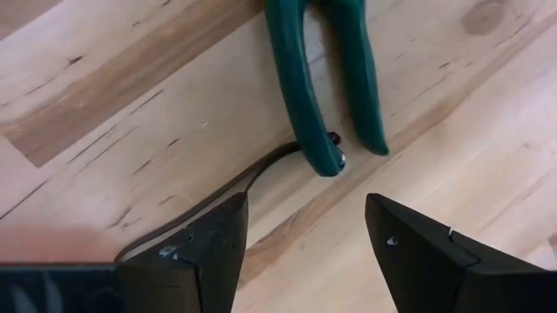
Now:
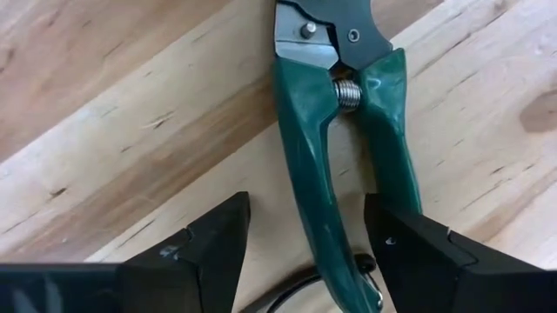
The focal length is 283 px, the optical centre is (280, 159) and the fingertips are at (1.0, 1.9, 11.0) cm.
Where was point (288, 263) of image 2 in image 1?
[275, 135]
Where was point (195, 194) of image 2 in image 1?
[197, 68]
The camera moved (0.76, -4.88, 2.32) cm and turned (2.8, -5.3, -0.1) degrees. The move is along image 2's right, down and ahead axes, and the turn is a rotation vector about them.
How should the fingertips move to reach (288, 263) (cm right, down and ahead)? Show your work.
Same point in image 1: (275, 135)
Lens distortion: small
With the camera's turn undone = (275, 135) rotated by (-2.8, 5.3, 0.1) degrees = (301, 149)
Shift in y = 149 − 263 = -114 px
Pixels from centre = 149 − 159 = -10 px
Depth = (focal length × move down − pixels from centre × move ahead) / shift = (283 × (-4.88) − (-10) × 2.32) / (-114) = (-1381.04 − (-23.2)) / (-114) = -1357.84 / (-114) = 11.9 cm
Right of the camera = (x − centre x) × depth / focal length = (288 − 280) × 11.9 / 283 = 0.3 cm
Down from the camera = (y − centre y) × depth / focal length = (263 − 159) × 11.9 / 283 = 4.4 cm
Offset = (right, down, depth) − fingertips = (0.3, 4.4, 11.9) − (1.0, 1.9, 11.0) = (-0.7, 2.5, 0.9) cm
Would closing now pinch that exact spot? no
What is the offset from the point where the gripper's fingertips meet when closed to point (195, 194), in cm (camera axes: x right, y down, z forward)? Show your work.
Same point in image 1: (197, 68)
Lens distortion: small
With the camera's turn undone = (197, 68) rotated by (-2.8, 5.3, 0.1) degrees = (226, 85)
Shift in y = 85 − 194 = -109 px
Pixels from centre = 85 − 159 = -74 px
Depth = (focal length × move down − pixels from centre × move ahead) / shift = (283 × (-4.88) − (-74) × 2.32) / (-109) = (-1381.04 − (-171.68)) / (-109) = -1209.36 / (-109) = 11.1 cm
Right of the camera = (x − centre x) × depth / focal length = (195 − 280) × 11.1 / 283 = -3.3 cm
Down from the camera = (y − centre y) × depth / focal length = (194 − 159) × 11.1 / 283 = 1.4 cm
Offset = (right, down, depth) − fingertips = (-3.3, 1.4, 11.1) − (1.0, 1.9, 11.0) = (-4.3, -0.5, 0.1) cm
Would closing now pinch that exact spot? maybe
